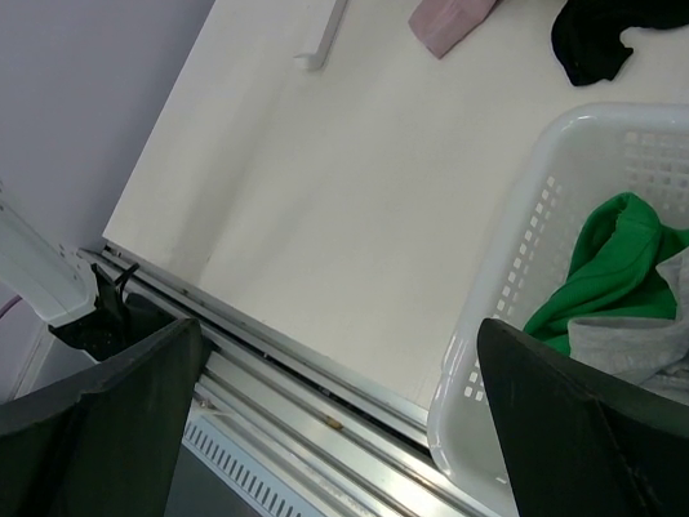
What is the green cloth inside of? the white plastic basket
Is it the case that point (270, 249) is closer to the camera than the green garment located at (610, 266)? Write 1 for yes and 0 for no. 0
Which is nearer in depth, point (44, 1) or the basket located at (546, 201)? the basket located at (546, 201)
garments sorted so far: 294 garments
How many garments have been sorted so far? 294 garments have been sorted so far.
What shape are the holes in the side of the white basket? They're small and roughly rectangular.
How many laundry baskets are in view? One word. One
